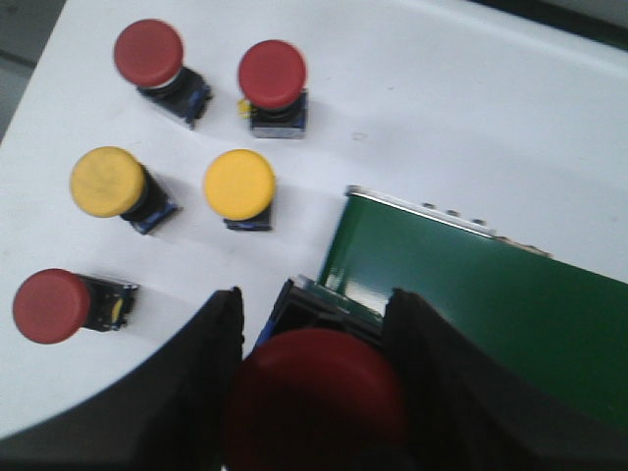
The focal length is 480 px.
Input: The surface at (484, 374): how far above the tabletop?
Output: 24cm
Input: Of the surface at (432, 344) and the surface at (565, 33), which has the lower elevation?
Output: the surface at (565, 33)
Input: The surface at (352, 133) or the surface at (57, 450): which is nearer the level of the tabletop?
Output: the surface at (352, 133)
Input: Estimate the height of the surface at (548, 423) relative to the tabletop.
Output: 25cm
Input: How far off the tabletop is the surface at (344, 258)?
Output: 7cm
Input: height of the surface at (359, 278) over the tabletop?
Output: 7cm
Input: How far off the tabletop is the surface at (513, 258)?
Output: 7cm
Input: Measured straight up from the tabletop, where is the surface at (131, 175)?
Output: 7cm
